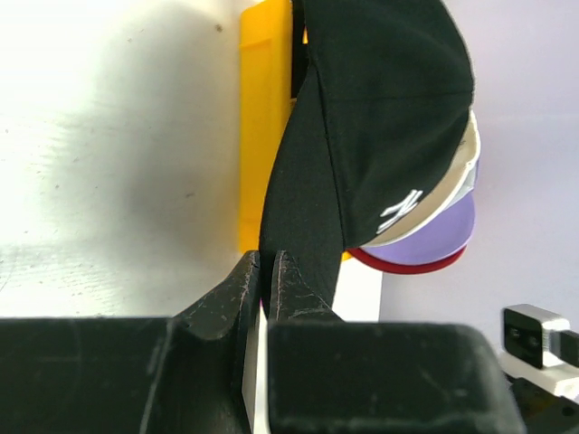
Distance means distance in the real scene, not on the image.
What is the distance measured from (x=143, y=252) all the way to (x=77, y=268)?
0.152 feet

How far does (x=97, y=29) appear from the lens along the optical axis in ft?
0.73

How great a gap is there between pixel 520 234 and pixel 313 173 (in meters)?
0.51

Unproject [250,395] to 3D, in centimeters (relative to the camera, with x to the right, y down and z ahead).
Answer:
(-0.9, 4.8, 9.6)

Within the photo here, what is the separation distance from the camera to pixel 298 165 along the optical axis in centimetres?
16.6

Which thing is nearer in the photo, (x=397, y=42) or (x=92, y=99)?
(x=397, y=42)

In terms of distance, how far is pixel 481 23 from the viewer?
1.862ft

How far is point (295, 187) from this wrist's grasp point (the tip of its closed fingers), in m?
0.04

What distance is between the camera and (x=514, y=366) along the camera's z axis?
28.8 centimetres

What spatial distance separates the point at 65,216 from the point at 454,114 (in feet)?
0.81

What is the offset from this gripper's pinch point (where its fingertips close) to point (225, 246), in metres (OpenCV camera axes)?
(-0.047, 0.007, 0.176)

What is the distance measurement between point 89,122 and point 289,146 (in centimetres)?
14.3

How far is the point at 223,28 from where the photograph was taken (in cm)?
30.1

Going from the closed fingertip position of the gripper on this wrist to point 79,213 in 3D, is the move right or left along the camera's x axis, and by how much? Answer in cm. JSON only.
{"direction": "left", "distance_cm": 12.4}

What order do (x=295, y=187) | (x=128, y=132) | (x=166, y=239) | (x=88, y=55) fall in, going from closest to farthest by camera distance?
(x=295, y=187), (x=88, y=55), (x=128, y=132), (x=166, y=239)

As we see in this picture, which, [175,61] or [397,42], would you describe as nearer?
[397,42]

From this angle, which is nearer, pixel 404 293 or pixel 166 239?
pixel 166 239

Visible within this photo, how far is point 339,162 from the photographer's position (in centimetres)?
19.0

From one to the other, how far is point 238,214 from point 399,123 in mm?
177

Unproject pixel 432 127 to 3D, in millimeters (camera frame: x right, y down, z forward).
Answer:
(90, -56, 212)

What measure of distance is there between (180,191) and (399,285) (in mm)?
491

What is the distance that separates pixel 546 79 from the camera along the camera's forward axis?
517mm

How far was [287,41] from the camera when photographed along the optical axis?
0.892 feet

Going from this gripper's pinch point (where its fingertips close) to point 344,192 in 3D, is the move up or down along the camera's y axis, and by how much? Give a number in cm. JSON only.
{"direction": "up", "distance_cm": 3.2}

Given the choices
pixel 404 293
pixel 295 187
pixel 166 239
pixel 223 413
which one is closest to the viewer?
pixel 223 413

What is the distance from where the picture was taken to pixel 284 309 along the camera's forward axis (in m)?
0.09

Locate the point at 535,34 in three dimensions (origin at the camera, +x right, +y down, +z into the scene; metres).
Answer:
(0.377, -0.278, 0.526)
